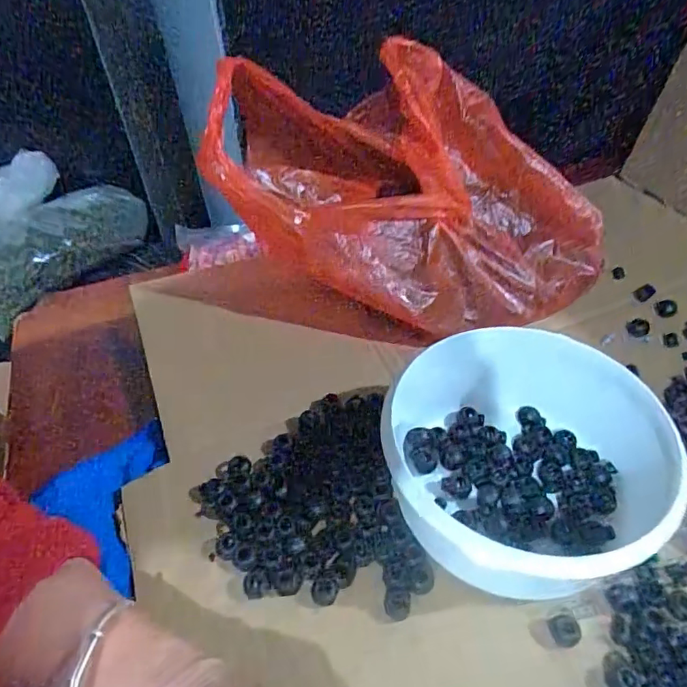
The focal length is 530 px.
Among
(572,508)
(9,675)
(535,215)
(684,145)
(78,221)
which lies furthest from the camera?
(78,221)

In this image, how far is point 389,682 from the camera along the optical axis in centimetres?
28.2

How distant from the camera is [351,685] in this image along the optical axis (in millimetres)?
281

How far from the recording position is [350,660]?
289 millimetres

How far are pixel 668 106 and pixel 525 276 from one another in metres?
0.297

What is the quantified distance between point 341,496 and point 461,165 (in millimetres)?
309

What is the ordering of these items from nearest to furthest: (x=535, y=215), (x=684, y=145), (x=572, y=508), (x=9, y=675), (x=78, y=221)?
(x=9, y=675) → (x=572, y=508) → (x=535, y=215) → (x=684, y=145) → (x=78, y=221)

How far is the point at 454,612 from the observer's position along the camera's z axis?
303 millimetres

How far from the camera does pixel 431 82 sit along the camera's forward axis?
0.443 m

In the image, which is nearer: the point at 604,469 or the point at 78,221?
the point at 604,469

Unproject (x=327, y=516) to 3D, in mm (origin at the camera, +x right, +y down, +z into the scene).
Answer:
(-10, 110, 337)

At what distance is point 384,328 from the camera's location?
0.452 meters

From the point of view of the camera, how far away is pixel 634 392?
1.079 ft

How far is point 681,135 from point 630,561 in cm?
50.5

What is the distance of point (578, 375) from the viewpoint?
0.355 meters

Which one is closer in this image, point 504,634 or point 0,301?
point 504,634

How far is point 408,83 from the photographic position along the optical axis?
1.430ft

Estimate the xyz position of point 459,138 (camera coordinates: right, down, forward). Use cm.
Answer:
(10.2, -18.1, 46.9)

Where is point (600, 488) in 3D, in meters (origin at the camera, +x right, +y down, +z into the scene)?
(0.165, 0.093, 0.343)

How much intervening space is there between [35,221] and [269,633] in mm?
779

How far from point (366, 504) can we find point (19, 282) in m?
0.723

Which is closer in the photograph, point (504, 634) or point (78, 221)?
point (504, 634)

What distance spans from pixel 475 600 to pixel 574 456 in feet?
0.398
